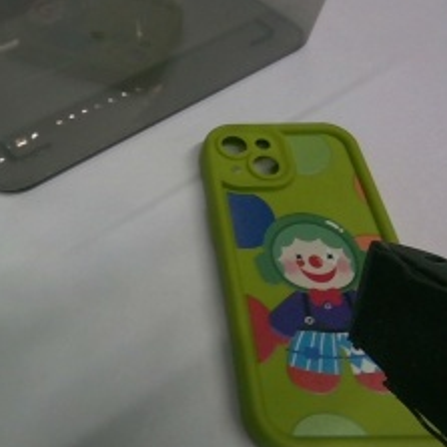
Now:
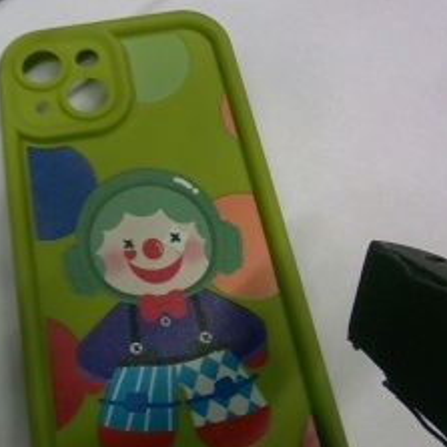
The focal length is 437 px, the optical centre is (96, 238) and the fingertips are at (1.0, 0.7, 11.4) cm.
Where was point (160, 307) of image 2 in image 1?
[323, 297]
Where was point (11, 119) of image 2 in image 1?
[216, 173]
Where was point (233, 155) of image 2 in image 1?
[365, 212]
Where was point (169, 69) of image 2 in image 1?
[317, 156]
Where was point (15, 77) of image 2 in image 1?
[217, 149]
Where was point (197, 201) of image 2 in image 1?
[343, 236]
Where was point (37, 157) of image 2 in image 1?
[234, 198]
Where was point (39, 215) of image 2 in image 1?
[237, 232]
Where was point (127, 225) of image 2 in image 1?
[297, 245]
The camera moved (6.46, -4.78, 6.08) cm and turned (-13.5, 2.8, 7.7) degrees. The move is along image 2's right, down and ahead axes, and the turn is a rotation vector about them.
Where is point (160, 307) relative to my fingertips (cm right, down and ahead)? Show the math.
Match in image 1: (323, 297)
Lens distortion: small
Corrected for the turn = (323, 297) rotated by (13.5, -2.8, -7.7) degrees = (296, 165)
Shift in y = 165 - 307 = -142 px
Pixels from centre = 165 - 238 = -73 px
Depth = (focal length · move down - pixels from centre · move ahead) / shift = (437 · (-4.78) - (-73) · 6.08) / (-142) = (-2088.86 - (-443.84)) / (-142) = -1645.02 / (-142) = 11.6 cm
Right of the camera = (x - centre x) · depth / focal length = (160 - 96) · 11.6 / 437 = 1.7 cm
Down from the camera = (y - centre y) · depth / focal length = (307 - 238) · 11.6 / 437 = 1.8 cm
Offset = (right, down, depth) - fingertips = (1.7, 1.8, 11.6) - (1.0, 0.7, 11.4) = (0.7, 1.1, 0.2) cm
Between the fingers? maybe
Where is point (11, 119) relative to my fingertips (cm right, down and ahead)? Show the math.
Match in image 1: (216, 173)
Lens distortion: small
Corrected for the turn = (216, 173) rotated by (13.5, -2.8, -7.7) degrees = (183, 48)
Shift in x = 183 - 11 = 172 px
Pixels from centre = 183 - 96 = 87 px
Depth = (focal length · move right - pixels from centre · move ahead) / shift = (437 · 6.46 - 87 · 6.08) / 172 = (2823.02 - 528.96) / 172 = 2294.06 / 172 = 13.3 cm
Right of the camera = (x - centre x) · depth / focal length = (11 - 96) · 13.3 / 437 = -2.6 cm
Down from the camera = (y - centre y) · depth / focal length = (119 - 238) · 13.3 / 437 = -3.6 cm
Offset = (right, down, depth) - fingertips = (-2.6, -3.6, 13.3) - (1.0, 0.7, 11.4) = (-3.6, -4.3, 1.9) cm
Between the fingers? no
